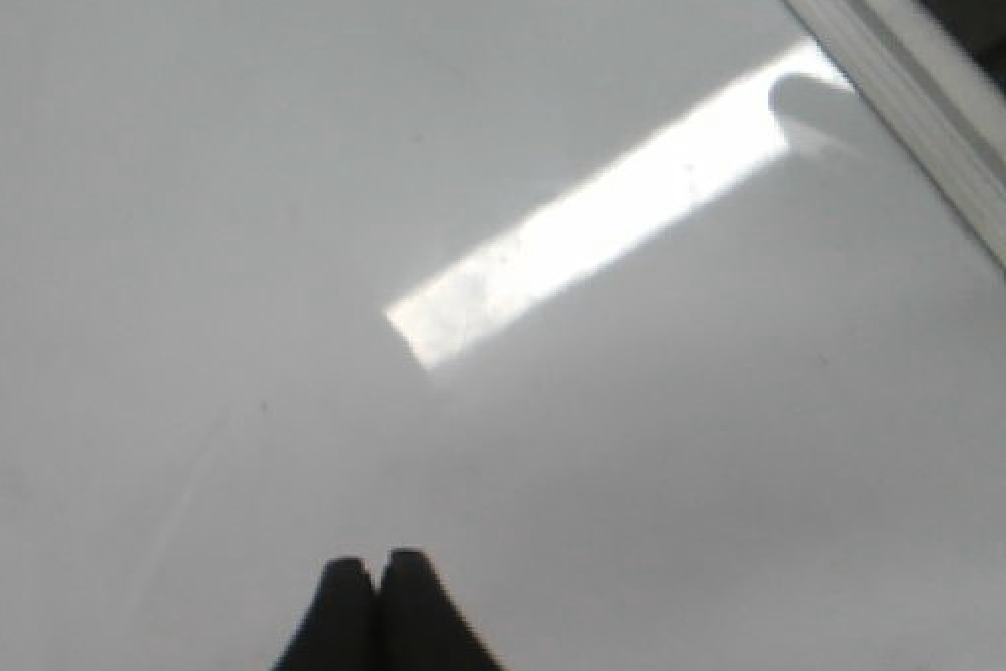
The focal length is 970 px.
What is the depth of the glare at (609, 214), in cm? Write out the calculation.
Physical span ≈ 12.4 cm
Edge pixels: (408, 346), (835, 68)
Span in pixels = √((835 − 408)² + (346 − 68)²) = 510 px
Depth = focal length × physical span ÷ span in pixels = 970 × 12.4 ÷ 510 = 23.6 cm
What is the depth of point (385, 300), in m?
0.266
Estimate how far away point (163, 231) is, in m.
0.300
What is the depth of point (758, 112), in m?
0.239
